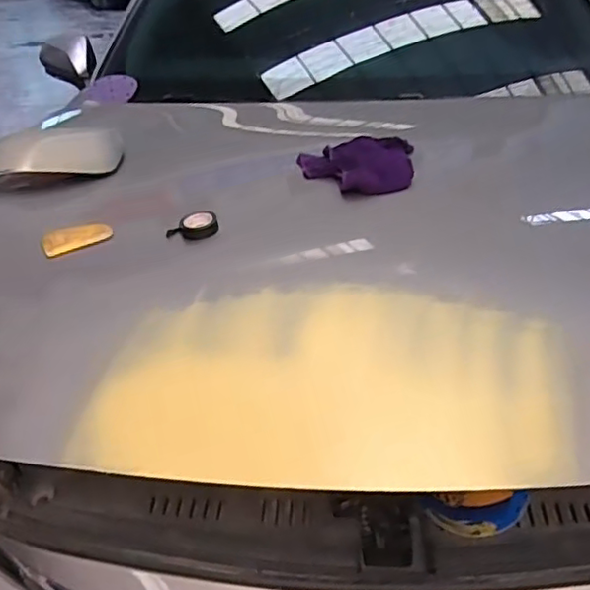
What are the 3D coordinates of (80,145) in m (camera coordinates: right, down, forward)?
(-0.385, -0.269, 1.109)

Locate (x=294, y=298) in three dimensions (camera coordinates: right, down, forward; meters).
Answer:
(-0.001, 0.005, 0.759)

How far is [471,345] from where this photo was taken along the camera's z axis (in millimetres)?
685

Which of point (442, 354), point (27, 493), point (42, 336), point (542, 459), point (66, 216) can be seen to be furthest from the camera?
point (66, 216)

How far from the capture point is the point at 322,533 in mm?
786

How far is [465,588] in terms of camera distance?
71.4 cm

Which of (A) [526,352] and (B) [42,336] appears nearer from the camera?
(A) [526,352]

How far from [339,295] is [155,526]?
388mm

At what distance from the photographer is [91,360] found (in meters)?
0.750

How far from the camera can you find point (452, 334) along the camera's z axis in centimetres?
69.5

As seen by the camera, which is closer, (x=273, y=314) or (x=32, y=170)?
(x=273, y=314)

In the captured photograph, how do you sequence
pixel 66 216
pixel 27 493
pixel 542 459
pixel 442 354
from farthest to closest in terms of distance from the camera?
pixel 66 216 → pixel 27 493 → pixel 442 354 → pixel 542 459

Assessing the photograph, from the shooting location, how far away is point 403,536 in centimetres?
83.2

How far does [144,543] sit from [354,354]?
1.182 ft

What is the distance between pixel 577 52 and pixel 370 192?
1.487 m

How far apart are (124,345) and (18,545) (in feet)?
1.005

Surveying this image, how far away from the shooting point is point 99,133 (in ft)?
3.715

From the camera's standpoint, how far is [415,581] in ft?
2.369

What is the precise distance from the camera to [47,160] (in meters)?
1.088

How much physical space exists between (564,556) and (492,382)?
0.244 m

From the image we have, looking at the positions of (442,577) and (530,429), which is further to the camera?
(442,577)

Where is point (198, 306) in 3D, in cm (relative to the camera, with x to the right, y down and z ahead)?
(-12.2, 1.5, 78.1)

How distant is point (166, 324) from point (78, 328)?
10.9cm
